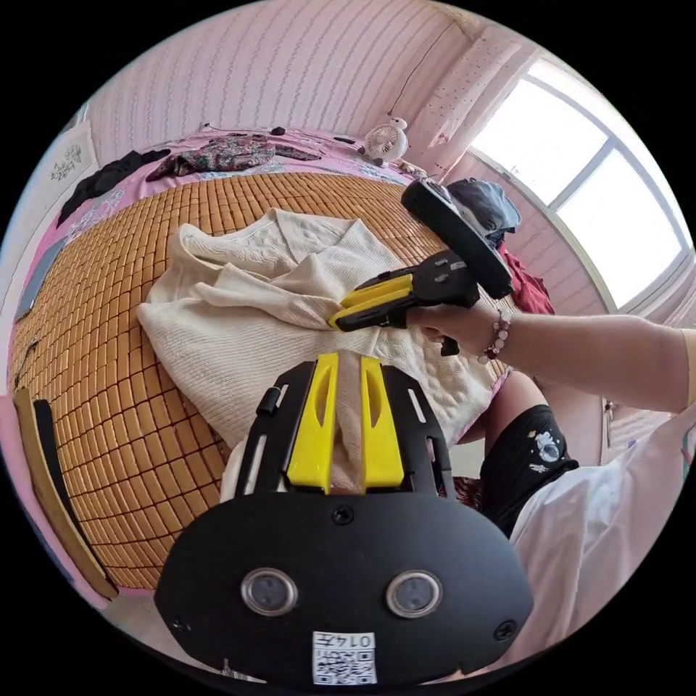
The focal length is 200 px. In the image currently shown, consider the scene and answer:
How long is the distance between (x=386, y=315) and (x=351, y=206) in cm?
42.3

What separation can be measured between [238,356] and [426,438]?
0.198m

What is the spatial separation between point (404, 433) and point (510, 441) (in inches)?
14.82

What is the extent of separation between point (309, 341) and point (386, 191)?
0.671m

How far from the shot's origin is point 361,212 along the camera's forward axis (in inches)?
17.32

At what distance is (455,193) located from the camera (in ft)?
1.575

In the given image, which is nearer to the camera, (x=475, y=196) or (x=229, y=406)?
(x=229, y=406)

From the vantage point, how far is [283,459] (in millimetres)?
64

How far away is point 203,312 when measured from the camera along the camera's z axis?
0.660 ft

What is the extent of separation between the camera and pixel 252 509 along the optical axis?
0.044 meters

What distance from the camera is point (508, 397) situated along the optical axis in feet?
1.186

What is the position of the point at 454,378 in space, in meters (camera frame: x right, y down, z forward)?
(0.163, 0.037, 0.294)

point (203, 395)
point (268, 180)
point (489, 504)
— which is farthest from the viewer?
point (268, 180)

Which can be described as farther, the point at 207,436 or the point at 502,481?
the point at 502,481

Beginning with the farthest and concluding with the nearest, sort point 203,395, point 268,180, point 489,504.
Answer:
point 268,180 > point 489,504 > point 203,395

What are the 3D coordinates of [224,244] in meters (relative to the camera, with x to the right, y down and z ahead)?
(-0.182, -0.160, 0.239)

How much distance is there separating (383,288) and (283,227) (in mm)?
253

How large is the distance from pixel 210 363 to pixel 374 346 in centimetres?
19.6

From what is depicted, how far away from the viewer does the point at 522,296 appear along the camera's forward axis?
0.525 metres

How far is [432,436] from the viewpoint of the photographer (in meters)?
0.074

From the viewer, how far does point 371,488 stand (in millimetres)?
59

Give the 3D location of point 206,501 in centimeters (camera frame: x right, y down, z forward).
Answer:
(-14.5, 14.8, 14.3)

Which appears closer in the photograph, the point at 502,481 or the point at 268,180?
the point at 502,481
